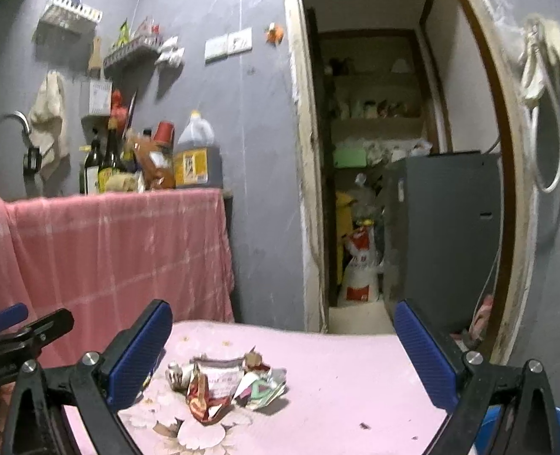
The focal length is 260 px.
> In the actual world, the surface at <174, 37> is how far from the surface at <476, 213>?
They're about 142.2 centimetres apart.
> Let me know the depth of the surface at <364, 332>.
Estimated at 120.4 centimetres.
> What's the distance to the surface at <339, 22> from the camera position?
155.4 centimetres.
> Does the surface at <308, 444> appear closer to the camera than the surface at <174, 37> in this picture? Write 1 for yes and 0 for no.
1
> Which is farther from the spot the photo was taken from, the surface at <399, 138> or the surface at <266, 166>?
The surface at <399, 138>, by depth.
> Judge whether the surface at <476, 213> lies more than 50 centimetres away from the camera. Write 1 for yes and 0 for no.
1
> How far does the surface at <364, 332> sit from the surface at <308, 444>?
The distance is about 116.4 centimetres.
